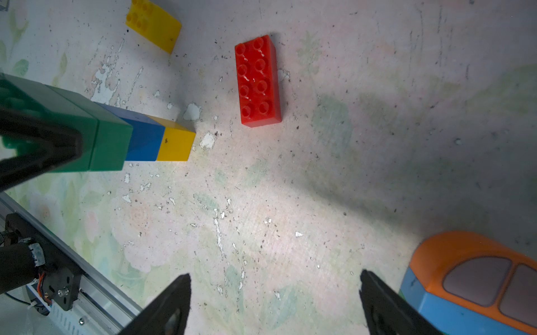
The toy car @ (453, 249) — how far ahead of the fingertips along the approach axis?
1.0 inches.
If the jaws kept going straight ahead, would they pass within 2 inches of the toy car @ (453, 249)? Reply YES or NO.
NO.
